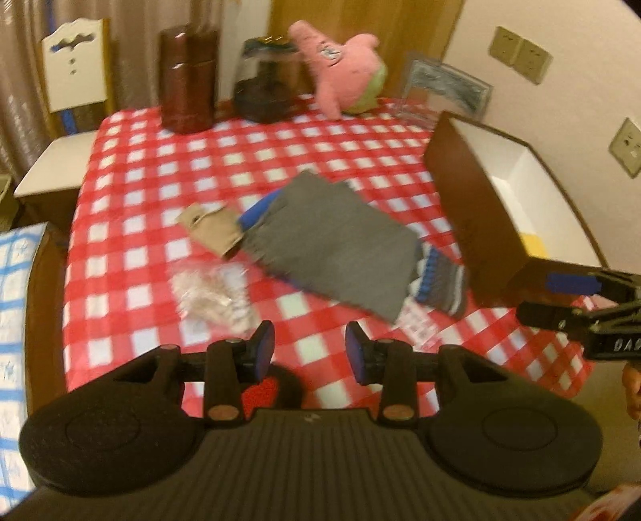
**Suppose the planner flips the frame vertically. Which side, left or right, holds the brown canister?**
left

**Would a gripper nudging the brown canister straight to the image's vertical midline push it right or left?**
right

